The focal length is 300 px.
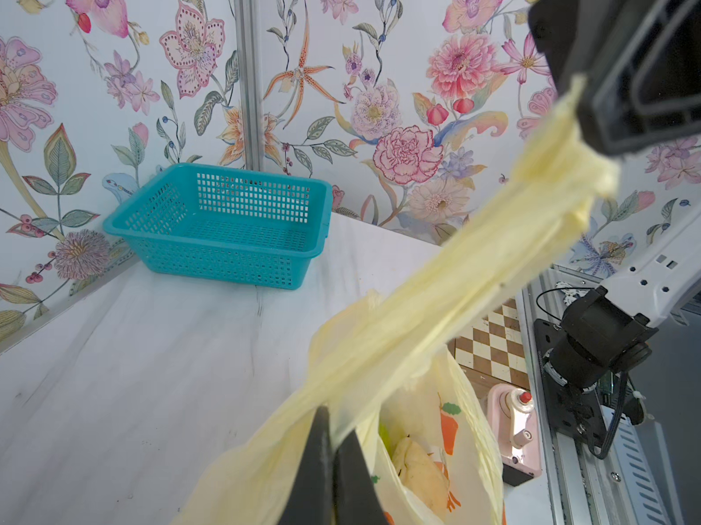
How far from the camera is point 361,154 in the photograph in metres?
0.739

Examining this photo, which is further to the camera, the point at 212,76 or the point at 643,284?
the point at 212,76

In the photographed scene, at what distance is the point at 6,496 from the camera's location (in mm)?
278

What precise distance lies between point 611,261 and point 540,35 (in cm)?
74.3

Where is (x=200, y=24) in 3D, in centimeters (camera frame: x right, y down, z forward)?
(-30.2, -44.8, 57.6)

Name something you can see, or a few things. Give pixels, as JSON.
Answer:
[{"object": "pears", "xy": [417, 463]}, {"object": "bunched handle", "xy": [457, 284]}]

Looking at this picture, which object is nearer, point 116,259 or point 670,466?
point 670,466

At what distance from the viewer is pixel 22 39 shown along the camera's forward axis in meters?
0.352

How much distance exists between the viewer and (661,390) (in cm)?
49.1

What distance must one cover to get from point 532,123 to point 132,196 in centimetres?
75.8

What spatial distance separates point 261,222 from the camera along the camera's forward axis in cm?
67.2

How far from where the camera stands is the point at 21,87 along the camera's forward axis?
363 millimetres

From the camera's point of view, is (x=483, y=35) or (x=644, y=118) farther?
(x=483, y=35)

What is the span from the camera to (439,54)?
0.585 m

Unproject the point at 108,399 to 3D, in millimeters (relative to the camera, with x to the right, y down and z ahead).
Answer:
(-301, 159, 357)

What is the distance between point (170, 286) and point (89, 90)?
1.020 feet

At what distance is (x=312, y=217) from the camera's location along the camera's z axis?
2.196ft

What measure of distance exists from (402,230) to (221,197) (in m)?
0.457
